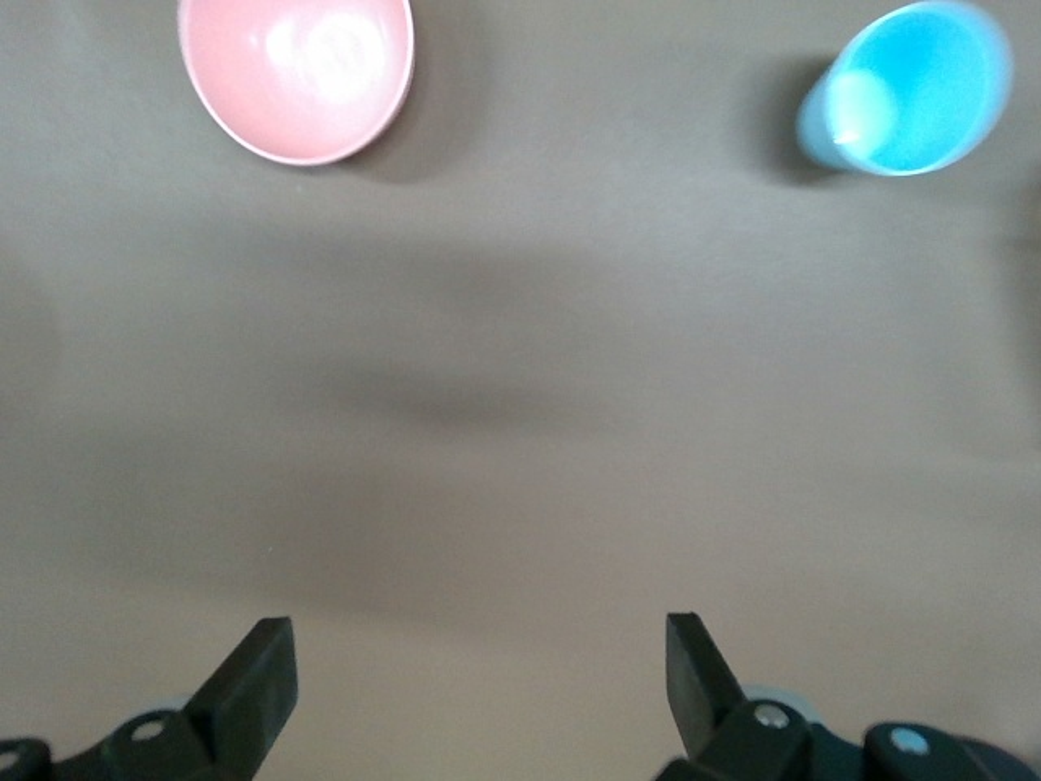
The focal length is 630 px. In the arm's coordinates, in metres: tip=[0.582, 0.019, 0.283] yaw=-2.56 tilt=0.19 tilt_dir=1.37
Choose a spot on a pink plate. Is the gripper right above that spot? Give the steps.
Pink plate: pixel (304, 80)
Where the gripper would land: (558, 378)
Error right in the image ≈ -0.162 m
Error up in the image ≈ 0.195 m
Image right, in the arm's axes = (cos(yaw), sin(yaw)) = (cos(-2.56), sin(-2.56)) = (-0.836, -0.549)
Image up, in the arm's axes = (-sin(yaw), cos(yaw)) = (0.549, -0.836)
Move = error right × image right + error up × image up = -0.162 × (-0.836, -0.549) + 0.195 × (0.549, -0.836) = (0.242, -0.074) m
New position = tip + move = (0.582, 0.019) + (0.242, -0.074) = (0.824, -0.055) m
Length of the move = √(0.242² + (-0.074)²) = 0.253 m
Lined up (within 0.02 m)? 0.253 ≥ 0.02, so no
